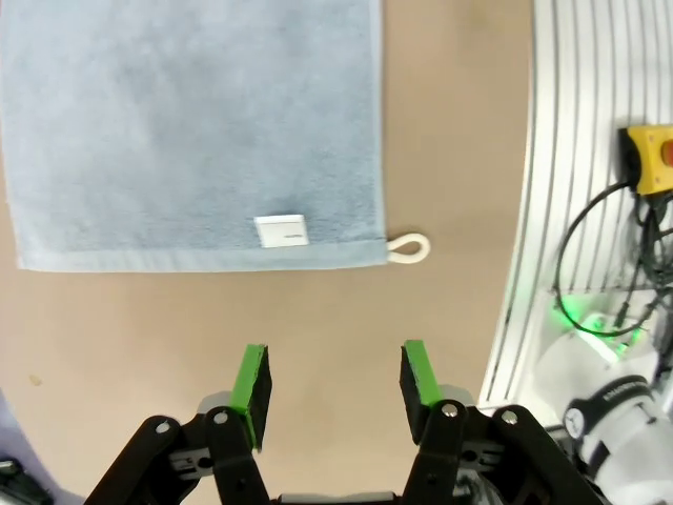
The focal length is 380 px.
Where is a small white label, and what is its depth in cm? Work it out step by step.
Location: (281, 230)
Opposite edges: (257, 232), (306, 229)
Span in the image = √((306 - 257)² + (232 - 229)²) = 49 px
Physical span ≈ 3.5 cm
Distance from the camera = focal length · physical span / span in the image = 380 · 3.5 / 49 = 27.1 cm
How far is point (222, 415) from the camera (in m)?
0.10
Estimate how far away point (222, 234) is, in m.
0.27
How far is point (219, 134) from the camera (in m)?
0.24
